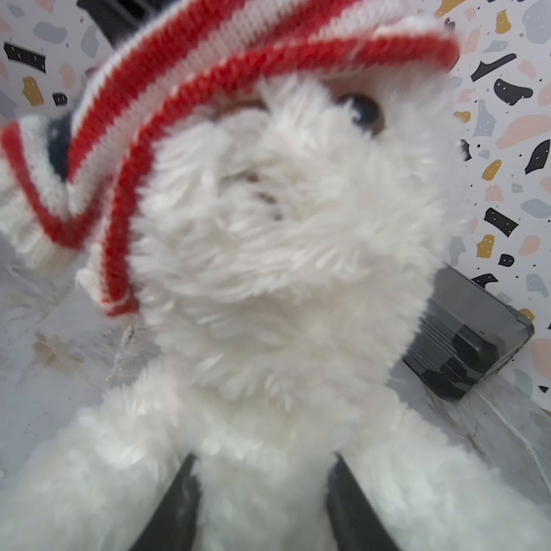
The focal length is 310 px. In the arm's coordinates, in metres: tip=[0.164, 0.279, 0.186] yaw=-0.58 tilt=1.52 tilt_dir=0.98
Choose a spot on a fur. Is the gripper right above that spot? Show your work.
Fur: pixel (296, 222)
Where the gripper would land: (259, 448)
Error right in the picture ≈ -0.013 m (measured in the arm's xy plane; from this camera angle, the point appears right of the landing spot)
Error up in the picture ≈ 0.005 m
Picture right, in the arm's axes = (cos(yaw), sin(yaw)) = (cos(-0.58), sin(-0.58)) = (0.836, -0.548)
Picture up, in the arm's axes = (-sin(yaw), cos(yaw)) = (0.548, 0.836)
Move = error right × picture right + error up × picture up = -0.013 × (0.836, -0.548) + 0.005 × (0.548, 0.836) = (-0.008, 0.011) m
Goal = tip + move = (0.164, 0.279) + (-0.008, 0.011) = (0.156, 0.290) m
Distance to move = √((-0.008)² + 0.011²) = 0.014 m
Lined up (within 0.02 m)? 0.014 < 0.02, so yes
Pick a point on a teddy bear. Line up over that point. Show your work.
Teddy bear: pixel (247, 173)
Where the gripper would land: (259, 448)
Error right in the picture ≈ -0.024 m
Error up in the picture ≈ 0.009 m
Picture right, in the arm's axes = (cos(yaw), sin(yaw)) = (cos(-0.58), sin(-0.58)) = (0.836, -0.548)
Picture up, in the arm's axes = (-sin(yaw), cos(yaw)) = (0.548, 0.836)
Move = error right × picture right + error up × picture up = -0.024 × (0.836, -0.548) + 0.009 × (0.548, 0.836) = (-0.015, 0.021) m
Goal = tip + move = (0.164, 0.279) + (-0.015, 0.021) = (0.149, 0.300) m
Distance to move = √((-0.015)² + 0.021²) = 0.026 m
Lined up already (within 0.02 m)? 0.026 ≥ 0.02, so no
